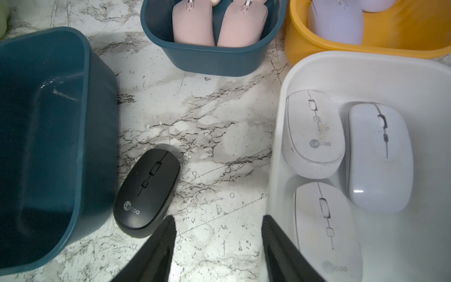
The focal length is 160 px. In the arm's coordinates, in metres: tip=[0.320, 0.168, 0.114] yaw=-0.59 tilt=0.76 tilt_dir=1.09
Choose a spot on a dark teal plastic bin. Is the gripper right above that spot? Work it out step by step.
Dark teal plastic bin: pixel (58, 85)
Going straight down, the gripper lands at: (230, 208)
Gap right in the image ≈ -0.281 m
Gap up in the image ≈ 0.170 m
Image right, in the arm's axes = (cos(yaw), sin(yaw)) = (cos(-0.59), sin(-0.59)) = (0.831, -0.556)
Image up, in the arm's axes = (-sin(yaw), cos(yaw)) = (0.556, 0.831)
Move = gap right × image right + gap up × image up = -0.281 × (0.831, -0.556) + 0.170 × (0.556, 0.831) = (-0.139, 0.298) m
Target = tip + move = (0.320, 0.168) + (-0.139, 0.298) = (0.181, 0.466) m
Length of the move = √((-0.139)² + 0.298²) = 0.329 m
Lined up (within 0.02 m)? 0.329 ≥ 0.02, so no
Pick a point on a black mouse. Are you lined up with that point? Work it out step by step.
Black mouse: pixel (148, 188)
Going straight down, the gripper lands at: (230, 208)
Gap right in the image ≈ -0.093 m
Gap up in the image ≈ 0.021 m
Image right, in the arm's axes = (cos(yaw), sin(yaw)) = (cos(-0.59), sin(-0.59)) = (0.831, -0.556)
Image up, in the arm's axes = (-sin(yaw), cos(yaw)) = (0.556, 0.831)
Move = gap right × image right + gap up × image up = -0.093 × (0.831, -0.556) + 0.021 × (0.556, 0.831) = (-0.066, 0.069) m
Target = tip + move = (0.320, 0.168) + (-0.066, 0.069) = (0.254, 0.237) m
Length of the move = √((-0.066)² + 0.069²) = 0.095 m
Lined up (within 0.02 m)? 0.095 ≥ 0.02, so no
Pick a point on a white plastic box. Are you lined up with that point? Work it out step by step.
White plastic box: pixel (404, 239)
Going straight down, the gripper lands at: (230, 208)
Gap right in the image ≈ 0.182 m
Gap up in the image ≈ -0.025 m
Image right, in the arm's axes = (cos(yaw), sin(yaw)) = (cos(-0.59), sin(-0.59)) = (0.831, -0.556)
Image up, in the arm's axes = (-sin(yaw), cos(yaw)) = (0.556, 0.831)
Move = gap right × image right + gap up × image up = 0.182 × (0.831, -0.556) + (-0.025) × (0.556, 0.831) = (0.137, -0.122) m
Target = tip + move = (0.320, 0.168) + (0.137, -0.122) = (0.457, 0.046) m
Length of the move = √(0.137² + (-0.122)²) = 0.183 m
Lined up (within 0.02 m)? 0.183 ≥ 0.02, so no
